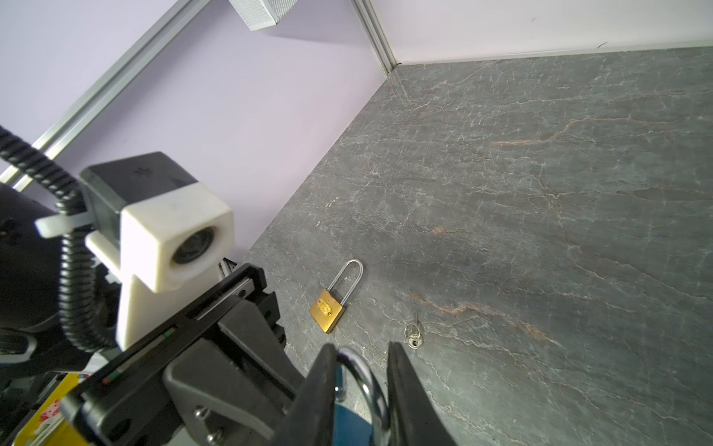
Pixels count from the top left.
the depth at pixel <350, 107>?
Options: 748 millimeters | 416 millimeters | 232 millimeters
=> 748 millimeters
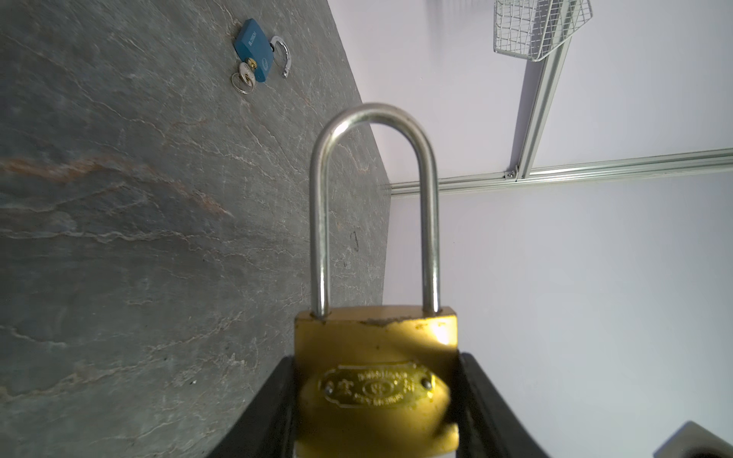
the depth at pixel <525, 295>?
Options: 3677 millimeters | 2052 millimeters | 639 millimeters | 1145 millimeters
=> 639 millimeters
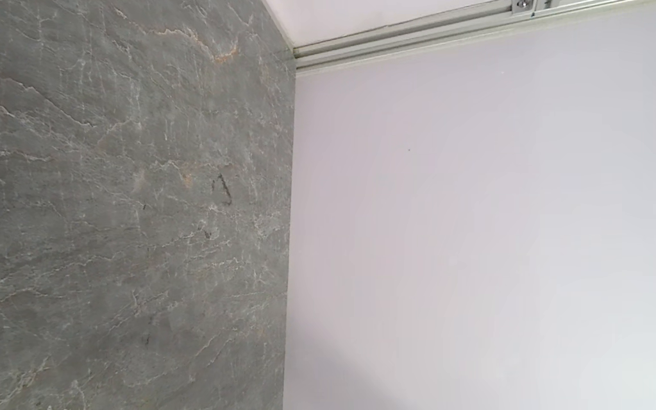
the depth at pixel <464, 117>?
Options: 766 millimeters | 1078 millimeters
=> 766 millimeters
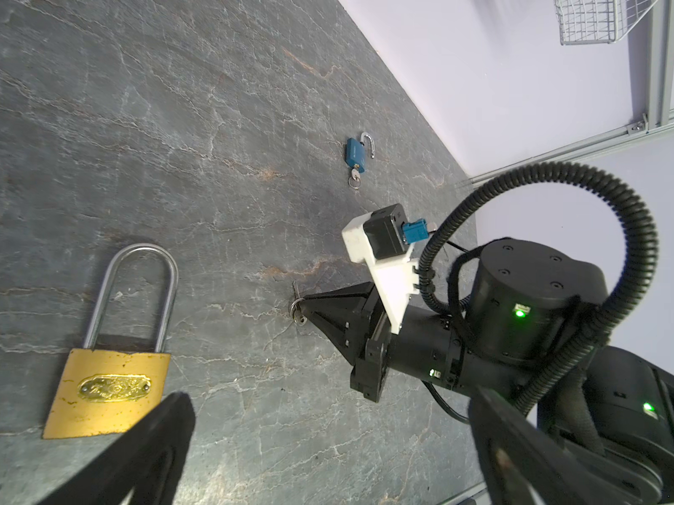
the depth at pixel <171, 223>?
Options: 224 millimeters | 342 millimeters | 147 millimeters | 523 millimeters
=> 224 millimeters
